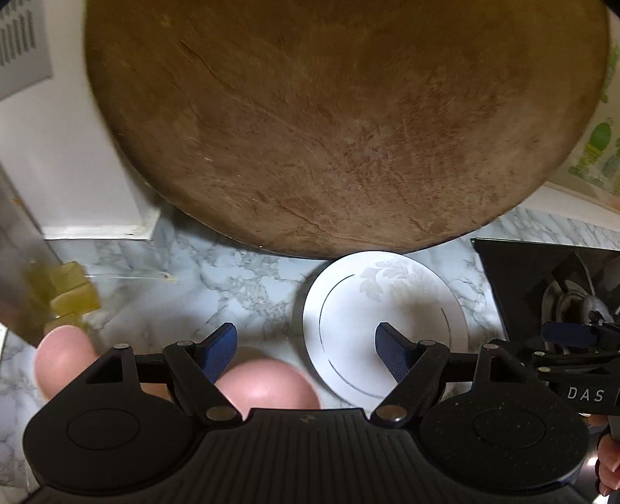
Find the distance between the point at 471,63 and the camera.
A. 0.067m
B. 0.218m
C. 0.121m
C.
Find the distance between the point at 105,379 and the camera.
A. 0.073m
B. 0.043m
A.
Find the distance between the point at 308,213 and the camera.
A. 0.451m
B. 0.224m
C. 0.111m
B.
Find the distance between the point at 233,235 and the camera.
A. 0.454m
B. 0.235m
B.
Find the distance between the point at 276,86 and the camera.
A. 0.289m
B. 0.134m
B.
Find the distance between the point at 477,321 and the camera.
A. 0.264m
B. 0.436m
A.
